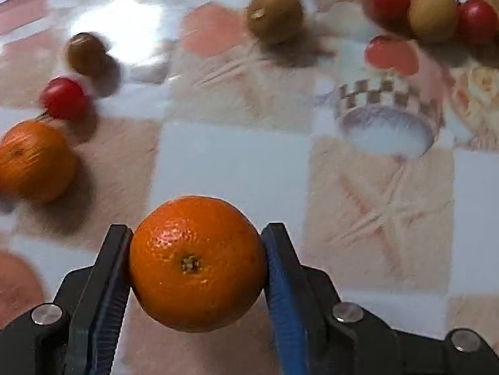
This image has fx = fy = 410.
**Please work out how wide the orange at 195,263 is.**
I'd say 0.036 metres.

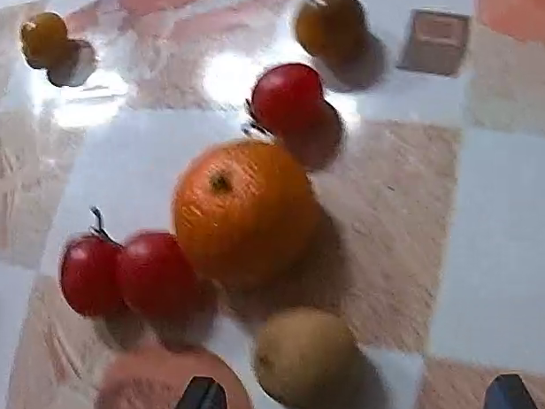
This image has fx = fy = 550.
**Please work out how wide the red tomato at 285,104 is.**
I'd say 0.021 metres.

